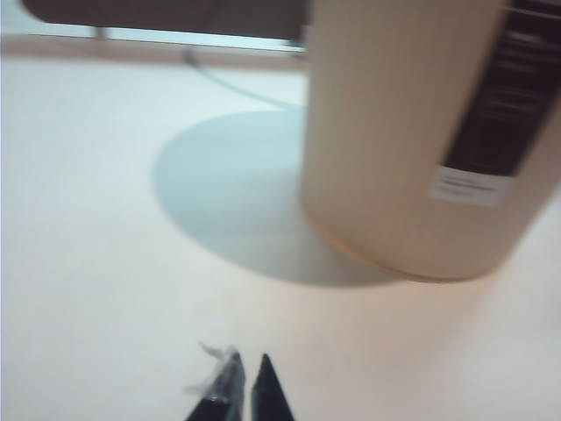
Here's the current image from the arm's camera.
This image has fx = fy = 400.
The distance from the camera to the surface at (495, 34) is 186 millimeters.
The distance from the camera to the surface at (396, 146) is 242 millimeters.
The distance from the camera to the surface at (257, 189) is 360 millimeters.
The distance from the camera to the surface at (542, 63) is 189 millimeters.
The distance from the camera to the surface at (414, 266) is 289 millimeters.
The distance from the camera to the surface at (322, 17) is 249 millimeters.
